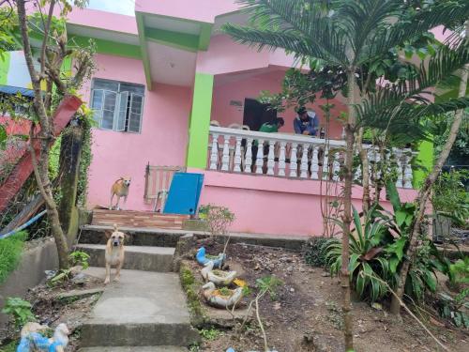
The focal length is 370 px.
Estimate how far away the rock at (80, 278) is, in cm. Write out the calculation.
Edges: (72, 278), (87, 278)
True size ~ 15.7 cm
Size in pixels = 87 - 72 = 15 px
Depth = focal length * true size / size in pixels = 370 * 15.7 / 15 = 387.3 cm
